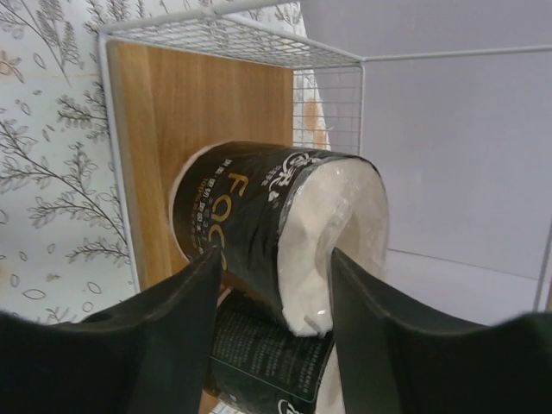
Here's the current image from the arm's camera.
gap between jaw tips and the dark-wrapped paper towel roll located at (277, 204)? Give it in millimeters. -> approximately 23 millimetres
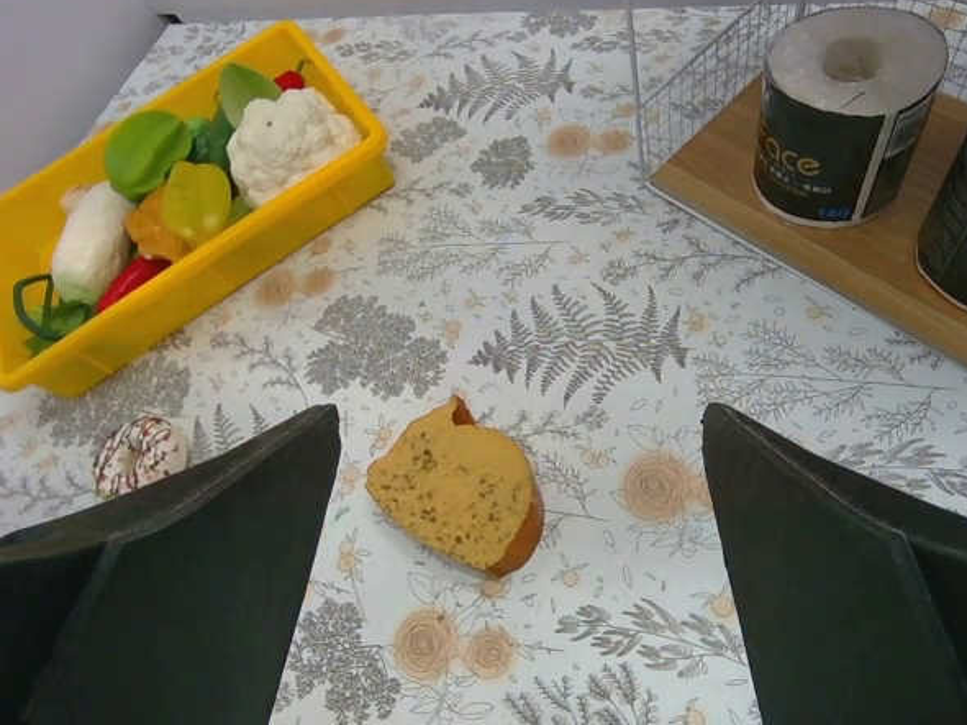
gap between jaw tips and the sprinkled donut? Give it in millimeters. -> approximately 427 millimetres
